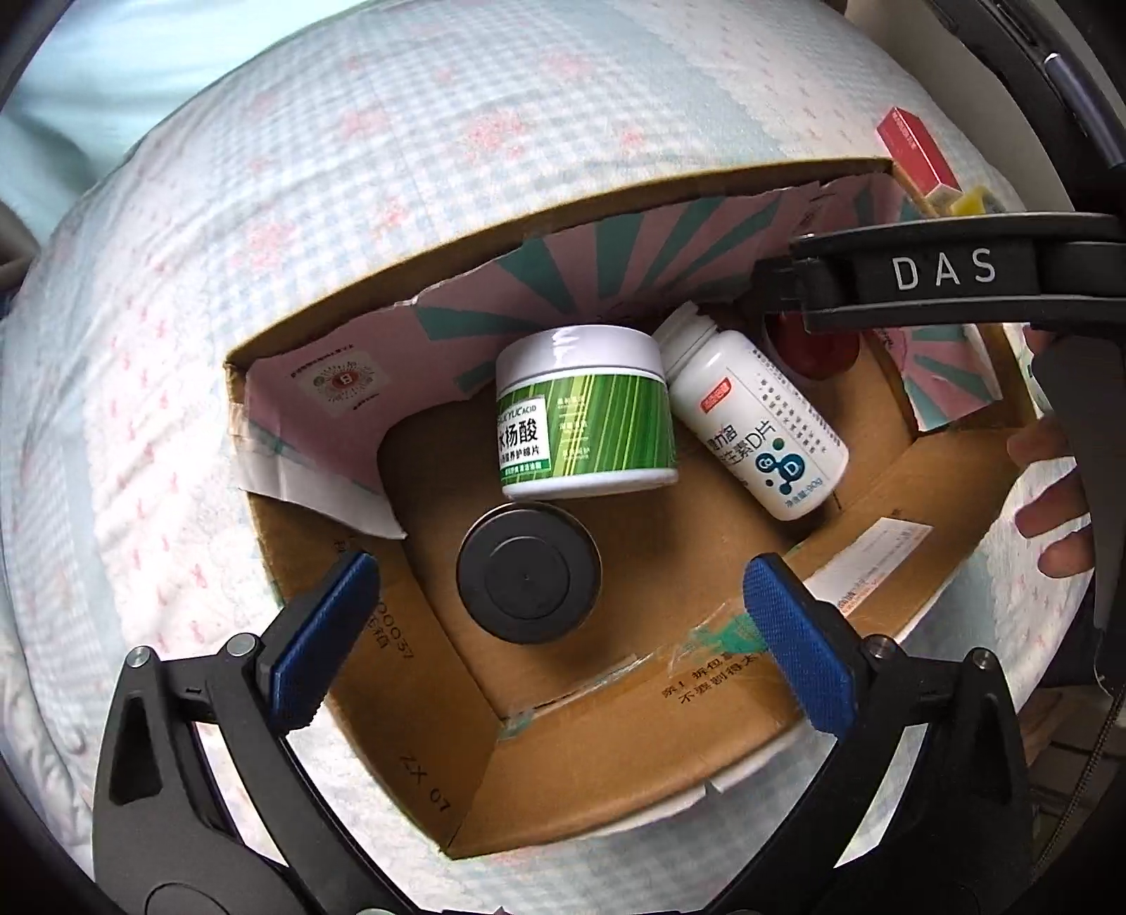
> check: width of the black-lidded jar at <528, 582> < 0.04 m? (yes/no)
No.
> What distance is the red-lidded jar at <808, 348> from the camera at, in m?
0.186 m.
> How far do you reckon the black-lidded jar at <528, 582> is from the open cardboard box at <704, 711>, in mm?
75 mm.
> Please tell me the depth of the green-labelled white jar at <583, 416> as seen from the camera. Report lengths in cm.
13.9 cm.
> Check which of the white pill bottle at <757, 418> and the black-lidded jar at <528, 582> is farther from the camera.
The white pill bottle.
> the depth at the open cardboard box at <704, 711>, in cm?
11.3 cm.
